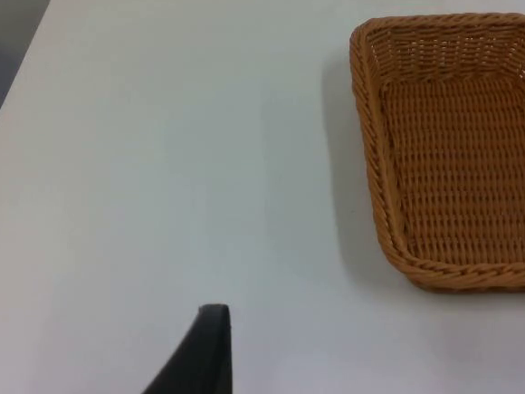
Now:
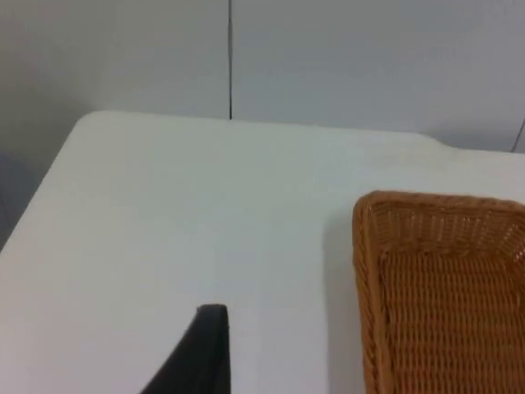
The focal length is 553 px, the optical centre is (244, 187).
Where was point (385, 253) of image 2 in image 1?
[386, 85]
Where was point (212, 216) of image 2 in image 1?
[204, 70]
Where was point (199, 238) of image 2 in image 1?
[193, 93]
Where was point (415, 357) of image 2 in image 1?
[421, 175]
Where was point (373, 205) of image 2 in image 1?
[370, 33]
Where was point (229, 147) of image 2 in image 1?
[215, 4]
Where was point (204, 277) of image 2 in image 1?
[201, 127]
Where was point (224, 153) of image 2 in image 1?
[211, 10]
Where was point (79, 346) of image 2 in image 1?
[83, 198]
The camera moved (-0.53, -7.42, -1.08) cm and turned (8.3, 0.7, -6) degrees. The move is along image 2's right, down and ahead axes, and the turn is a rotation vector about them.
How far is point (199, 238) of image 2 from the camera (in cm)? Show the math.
In image 1: (193, 93)
Lens distortion: small
With the camera's turn undone = (193, 93) rotated by (-8.3, -0.7, 6) degrees = (193, 169)
Shift in y = 169 − 238 = -69 px
Pixels from centre = 169 − 187 = -18 px
Depth = (focal length × move down − pixels from centre × move ahead) ÷ shift = (553 × (-7.42) − (-18) × (-1.08)) ÷ (-69) = (-4103.26 − 19.44) ÷ (-69) = -4122.7 ÷ (-69) = 59.7 cm
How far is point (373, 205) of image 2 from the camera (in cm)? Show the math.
In image 1: (370, 33)
Lens distortion: small
With the camera's turn undone = (370, 33) rotated by (-8.3, -0.7, 6) degrees = (370, 130)
Shift in y = 130 − 205 = -75 px
Pixels from centre = 130 − 187 = -57 px
Depth = (focal length × move down − pixels from centre × move ahead) ÷ shift = (553 × (-7.42) − (-57) × (-1.08)) ÷ (-75) = (-4103.26 − 61.56) ÷ (-75) = -4164.82 ÷ (-75) = 55.5 cm
